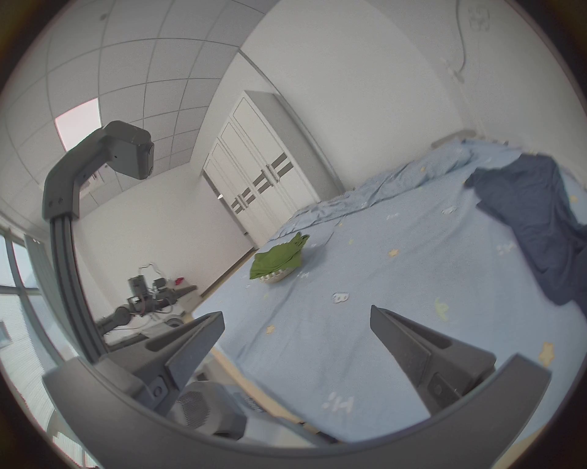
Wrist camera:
**Depth estimate for the spot at pixel <227, 332>, please. Say it as you would aloud.**
fifty-four centimetres

**Can you see whether the spot at pixel <316, 204> or the spot at pixel <311, 338> is farther from the camera?**
the spot at pixel <316, 204>

**The spot at pixel <236, 123>: less than 67 centimetres from camera? (Y/N)**
N

**Estimate depth: the spot at pixel <283, 161>. Say it as you would aloud.**
one hundred sixty centimetres

